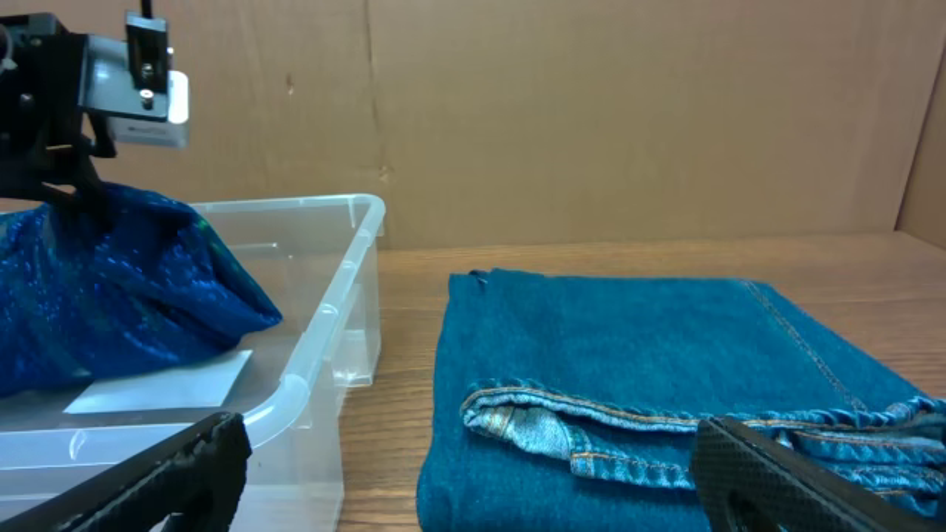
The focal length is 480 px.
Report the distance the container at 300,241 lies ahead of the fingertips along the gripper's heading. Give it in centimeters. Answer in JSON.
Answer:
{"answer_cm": 31.7}
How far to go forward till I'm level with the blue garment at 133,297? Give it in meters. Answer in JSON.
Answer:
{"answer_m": 0.219}
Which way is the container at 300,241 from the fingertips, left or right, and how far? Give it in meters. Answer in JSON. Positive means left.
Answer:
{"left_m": 0.149}
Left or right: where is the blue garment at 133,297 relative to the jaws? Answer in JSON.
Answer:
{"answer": "left"}
